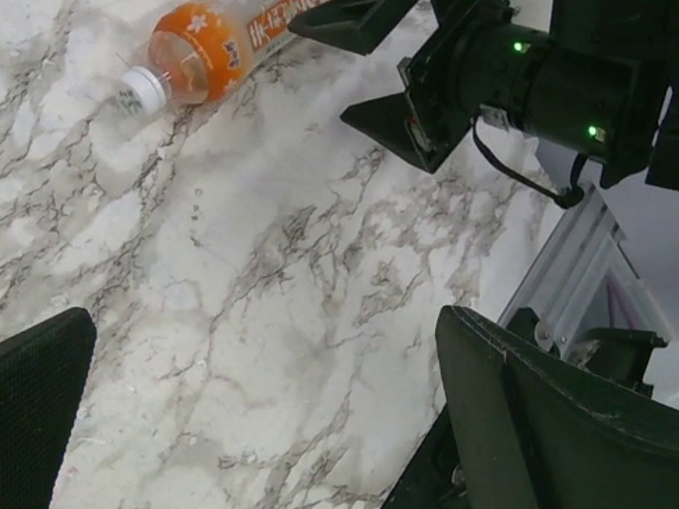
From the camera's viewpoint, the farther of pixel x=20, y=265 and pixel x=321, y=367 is pixel x=321, y=367.
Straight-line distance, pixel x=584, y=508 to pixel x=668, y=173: 26.5 centimetres.
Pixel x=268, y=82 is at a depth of 47.7 centimetres.
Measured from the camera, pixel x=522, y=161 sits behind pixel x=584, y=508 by 59.0 centimetres.
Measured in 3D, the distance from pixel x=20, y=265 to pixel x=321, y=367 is 22.5 centimetres.
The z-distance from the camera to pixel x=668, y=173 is 30.3 centimetres.
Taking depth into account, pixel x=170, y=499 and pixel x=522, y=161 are 49.7 centimetres apart.
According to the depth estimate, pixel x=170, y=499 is 37.1 centimetres from the camera.
